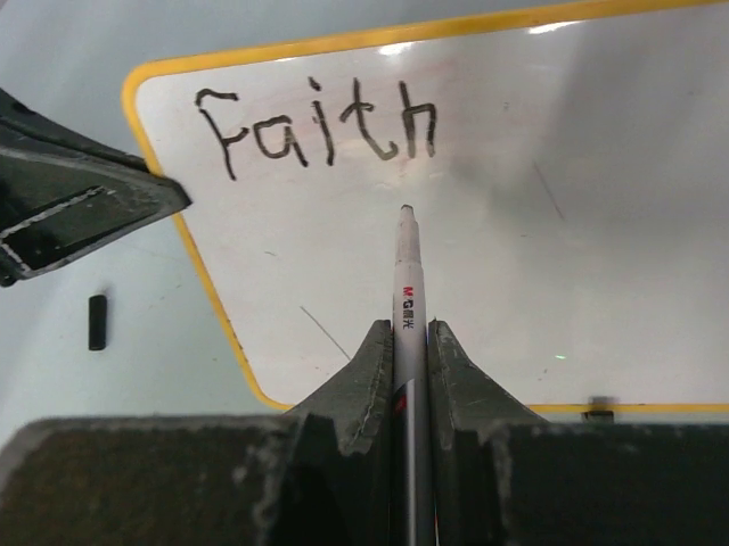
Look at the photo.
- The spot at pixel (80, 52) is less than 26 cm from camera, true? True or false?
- False.
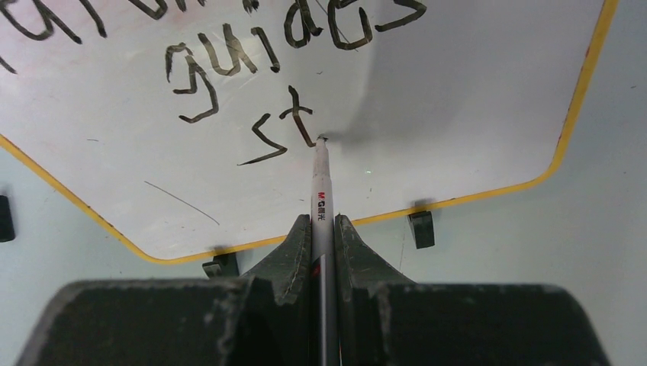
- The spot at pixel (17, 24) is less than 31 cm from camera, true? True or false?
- True.
